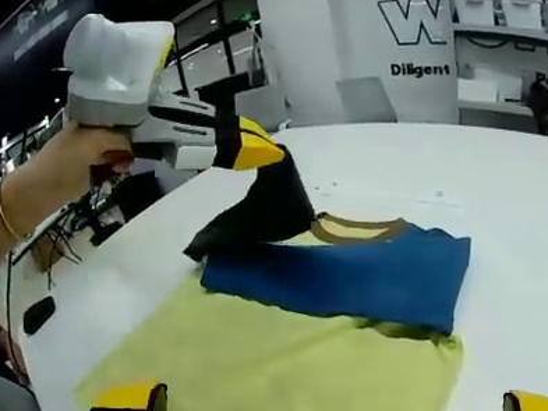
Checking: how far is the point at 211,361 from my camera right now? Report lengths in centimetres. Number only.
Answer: 25.2
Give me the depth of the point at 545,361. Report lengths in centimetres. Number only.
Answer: 13.6
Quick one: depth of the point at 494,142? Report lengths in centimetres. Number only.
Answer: 63.1
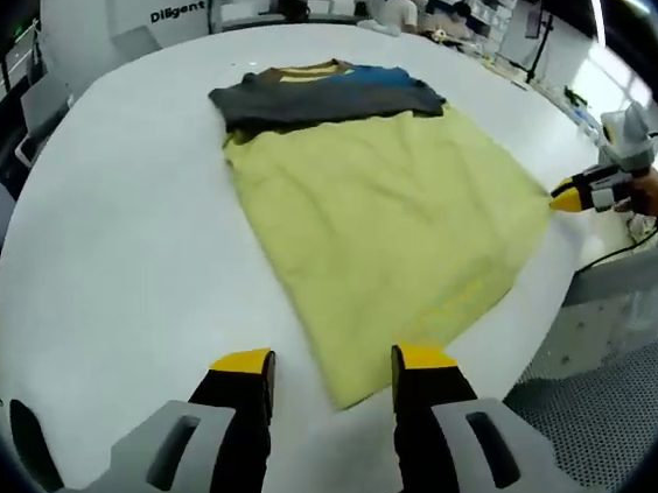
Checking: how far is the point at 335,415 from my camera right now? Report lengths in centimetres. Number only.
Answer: 10.9
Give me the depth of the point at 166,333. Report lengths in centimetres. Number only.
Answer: 11.9
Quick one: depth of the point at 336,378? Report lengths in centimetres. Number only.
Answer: 11.9
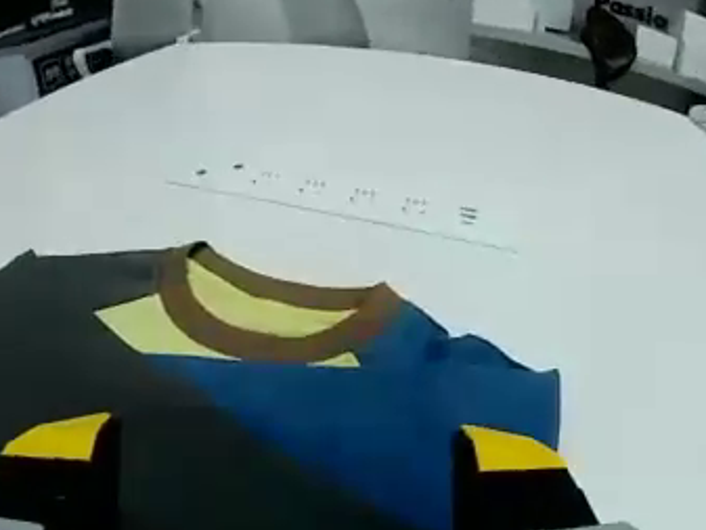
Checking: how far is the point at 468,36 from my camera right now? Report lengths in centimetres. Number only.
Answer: 161.8
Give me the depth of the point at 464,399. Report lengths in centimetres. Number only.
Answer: 18.2
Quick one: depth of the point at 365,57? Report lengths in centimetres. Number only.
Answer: 76.4
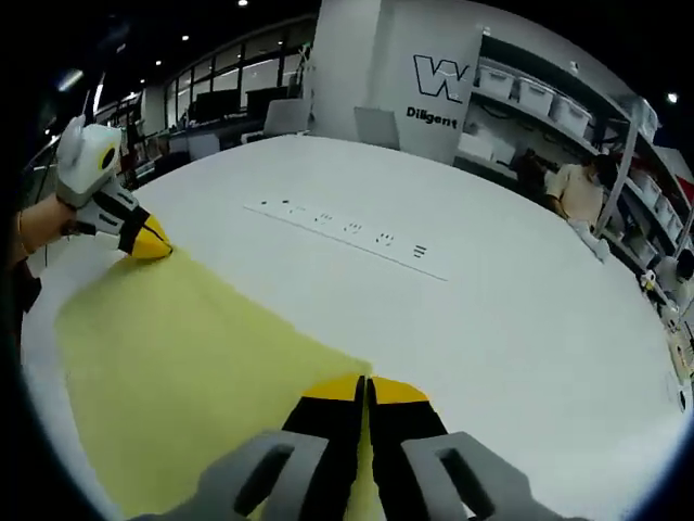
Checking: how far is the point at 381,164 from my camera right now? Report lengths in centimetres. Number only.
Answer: 53.8
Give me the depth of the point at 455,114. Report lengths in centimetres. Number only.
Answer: 172.4
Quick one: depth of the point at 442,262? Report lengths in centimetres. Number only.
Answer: 24.8
